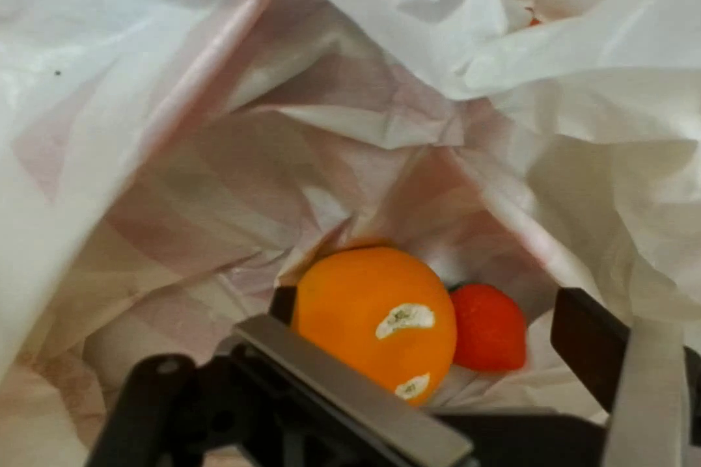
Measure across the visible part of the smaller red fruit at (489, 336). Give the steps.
True size ≈ 4.5 cm
Edge pixels: (487, 285), (491, 374)
Size in the image = √((491 - 487)² + (374 - 285)²) = 89 px
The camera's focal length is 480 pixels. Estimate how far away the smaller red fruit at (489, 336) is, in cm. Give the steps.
Depth = focal length × true size / size in the image = 480 × 4.5 / 89 = 24.3 cm
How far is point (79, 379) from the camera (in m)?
0.222
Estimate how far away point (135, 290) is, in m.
0.218
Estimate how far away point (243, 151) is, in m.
0.213
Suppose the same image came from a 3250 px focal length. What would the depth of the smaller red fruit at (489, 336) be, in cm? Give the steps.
Depth = focal length × true size / size in the image = 3250 × 4.5 / 89 = 164.3 cm
